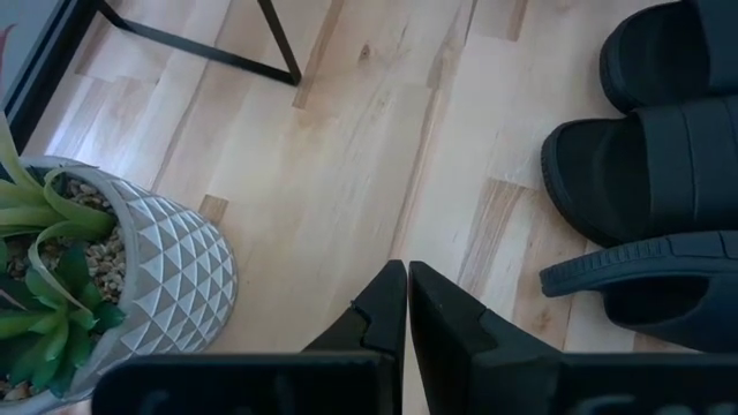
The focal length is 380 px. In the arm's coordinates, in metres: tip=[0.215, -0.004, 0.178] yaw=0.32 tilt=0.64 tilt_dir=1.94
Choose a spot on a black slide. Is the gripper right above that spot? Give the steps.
Black slide: at (670, 50)
Where the gripper would land: (396, 305)
Error right in the image ≈ 0.211 m
Error up in the image ≈ 0.185 m
Image right, in the arm's axes = (cos(yaw), sin(yaw)) = (cos(0.32), sin(0.32)) = (0.949, 0.315)
Image up, in the arm's axes = (-sin(yaw), cos(yaw)) = (-0.315, 0.949)
Move = error right · image right + error up · image up = 0.211 · (0.949, 0.315) + 0.185 · (-0.315, 0.949) = (0.142, 0.242) m
Target = tip + move = (0.215, -0.004) + (0.142, 0.242) = (0.357, 0.238) m
Distance to move = √(0.142² + 0.242²) = 0.281 m
Lined up (within 0.02 m)? 0.281 ≥ 0.02, so no
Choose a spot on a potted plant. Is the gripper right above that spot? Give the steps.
Potted plant: at (119, 264)
Where the gripper would land: (396, 305)
Error right in the image ≈ -0.139 m
Error up in the image ≈ 0.014 m
Image right, in the arm's axes = (cos(yaw), sin(yaw)) = (cos(0.32), sin(0.32)) = (0.949, 0.315)
Image up, in the arm's axes = (-sin(yaw), cos(yaw)) = (-0.315, 0.949)
Move = error right · image right + error up · image up = -0.139 · (0.949, 0.315) + 0.014 · (-0.315, 0.949) = (-0.136, -0.030) m
Target = tip + move = (0.215, -0.004) + (-0.136, -0.030) = (0.079, -0.034) m
Distance to move = √((-0.136)² + (-0.030)²) = 0.139 m
Lined up (within 0.02 m)? 0.139 ≥ 0.02, so no
